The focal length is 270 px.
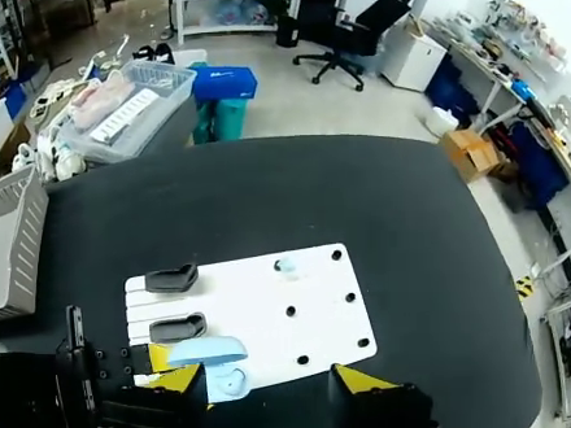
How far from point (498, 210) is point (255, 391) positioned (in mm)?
2333

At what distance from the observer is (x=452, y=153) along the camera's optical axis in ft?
5.794

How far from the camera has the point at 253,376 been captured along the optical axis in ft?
0.865

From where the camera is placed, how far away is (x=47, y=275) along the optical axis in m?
0.287

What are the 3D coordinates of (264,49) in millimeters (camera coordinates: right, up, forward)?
(-186, 1706, 2446)

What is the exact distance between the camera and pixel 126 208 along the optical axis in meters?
0.368

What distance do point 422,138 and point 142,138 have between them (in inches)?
80.91

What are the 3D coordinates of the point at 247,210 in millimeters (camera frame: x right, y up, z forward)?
(-55, 5, 394)

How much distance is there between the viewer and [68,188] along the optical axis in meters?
0.375

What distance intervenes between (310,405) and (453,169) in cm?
57.8

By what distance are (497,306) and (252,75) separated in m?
1.345

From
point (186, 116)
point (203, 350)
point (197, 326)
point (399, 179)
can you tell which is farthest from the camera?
point (186, 116)

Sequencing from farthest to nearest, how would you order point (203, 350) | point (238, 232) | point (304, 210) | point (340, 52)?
point (340, 52) → point (304, 210) → point (238, 232) → point (203, 350)

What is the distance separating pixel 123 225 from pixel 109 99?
0.622 metres

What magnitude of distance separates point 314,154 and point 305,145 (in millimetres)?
27

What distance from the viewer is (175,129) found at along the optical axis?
0.712m

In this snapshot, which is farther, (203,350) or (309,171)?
(309,171)

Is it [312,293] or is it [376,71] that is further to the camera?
[376,71]

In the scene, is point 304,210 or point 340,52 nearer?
point 304,210

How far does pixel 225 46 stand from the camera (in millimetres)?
2430

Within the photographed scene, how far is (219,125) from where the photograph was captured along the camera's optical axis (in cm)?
135.2

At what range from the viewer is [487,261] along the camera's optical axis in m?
0.425

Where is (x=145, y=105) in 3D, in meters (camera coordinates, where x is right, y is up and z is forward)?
(-0.387, 0.330, 0.673)
